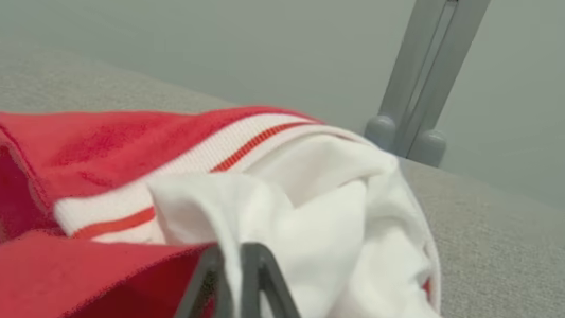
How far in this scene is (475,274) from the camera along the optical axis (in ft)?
0.90

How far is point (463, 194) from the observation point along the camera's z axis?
352mm

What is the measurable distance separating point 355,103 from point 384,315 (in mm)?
639

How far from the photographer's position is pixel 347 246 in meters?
0.12

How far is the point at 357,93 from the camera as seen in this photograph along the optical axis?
2.436ft

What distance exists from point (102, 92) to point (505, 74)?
50.3 cm

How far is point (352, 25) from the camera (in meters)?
0.70

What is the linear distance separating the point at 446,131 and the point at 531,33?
150 mm

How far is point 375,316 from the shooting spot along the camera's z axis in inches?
4.81

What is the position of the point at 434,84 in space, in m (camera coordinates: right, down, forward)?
(0.190, -0.093, 0.709)

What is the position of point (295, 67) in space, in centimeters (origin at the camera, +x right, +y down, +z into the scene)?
(1.5, -12.5, 75.0)

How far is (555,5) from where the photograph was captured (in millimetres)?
632

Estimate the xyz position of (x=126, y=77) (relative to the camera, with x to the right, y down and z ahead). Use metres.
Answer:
(-0.120, -0.062, 0.400)

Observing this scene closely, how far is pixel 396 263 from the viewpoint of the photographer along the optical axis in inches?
5.36

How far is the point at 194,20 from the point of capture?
76.1cm
